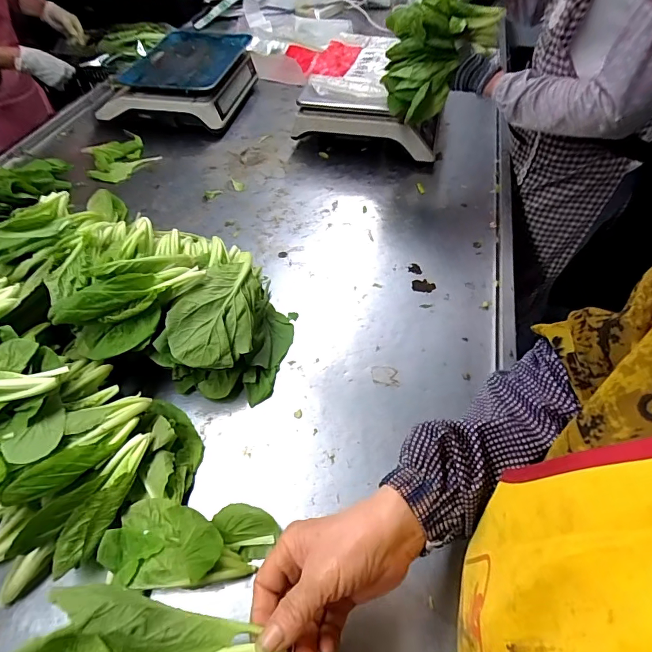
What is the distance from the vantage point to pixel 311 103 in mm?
825

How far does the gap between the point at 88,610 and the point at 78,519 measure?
0.15 meters

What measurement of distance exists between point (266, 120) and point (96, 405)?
0.85 m

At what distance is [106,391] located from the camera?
449 millimetres

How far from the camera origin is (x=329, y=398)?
0.53m

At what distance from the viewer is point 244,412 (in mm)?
524

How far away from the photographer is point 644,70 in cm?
55.3

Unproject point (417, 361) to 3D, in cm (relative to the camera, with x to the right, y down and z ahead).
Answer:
(12.6, 5.0, 56.2)

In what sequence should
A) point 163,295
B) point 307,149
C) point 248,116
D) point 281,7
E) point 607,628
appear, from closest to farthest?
point 607,628, point 163,295, point 307,149, point 248,116, point 281,7

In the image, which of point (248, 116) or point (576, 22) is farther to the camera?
point (248, 116)

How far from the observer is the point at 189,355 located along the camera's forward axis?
47.6 cm

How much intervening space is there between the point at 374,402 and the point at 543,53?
27.15 inches

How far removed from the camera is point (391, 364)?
22.08 inches

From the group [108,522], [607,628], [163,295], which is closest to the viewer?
[607,628]

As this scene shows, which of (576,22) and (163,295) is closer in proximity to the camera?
(163,295)

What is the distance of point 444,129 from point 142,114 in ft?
2.36

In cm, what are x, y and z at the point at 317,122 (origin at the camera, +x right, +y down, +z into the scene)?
(-1.7, -41.9, 84.0)

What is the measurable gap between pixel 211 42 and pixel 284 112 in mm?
301

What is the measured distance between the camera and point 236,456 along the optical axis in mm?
484

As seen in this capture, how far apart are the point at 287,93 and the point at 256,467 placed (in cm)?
102.2

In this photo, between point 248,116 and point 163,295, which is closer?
point 163,295

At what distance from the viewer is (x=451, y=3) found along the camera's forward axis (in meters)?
0.69

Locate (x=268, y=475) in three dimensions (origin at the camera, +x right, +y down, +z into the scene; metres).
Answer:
(-0.066, 0.172, 0.470)
